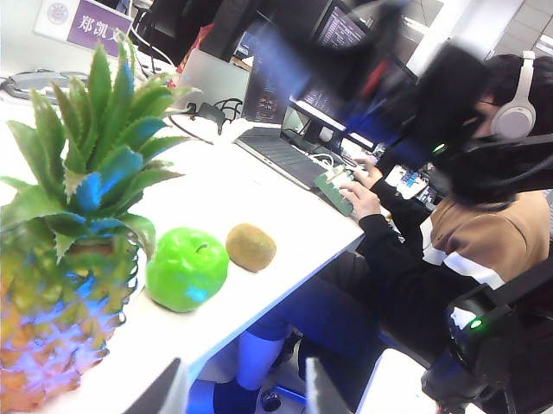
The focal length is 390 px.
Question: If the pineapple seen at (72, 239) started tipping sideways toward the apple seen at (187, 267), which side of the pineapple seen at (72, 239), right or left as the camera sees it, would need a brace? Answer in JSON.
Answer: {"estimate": "right"}

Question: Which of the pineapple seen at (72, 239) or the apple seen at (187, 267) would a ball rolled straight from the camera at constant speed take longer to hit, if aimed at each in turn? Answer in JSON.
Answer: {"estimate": "the apple"}

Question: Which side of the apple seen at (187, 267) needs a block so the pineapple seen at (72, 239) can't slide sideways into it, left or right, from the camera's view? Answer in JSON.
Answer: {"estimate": "left"}

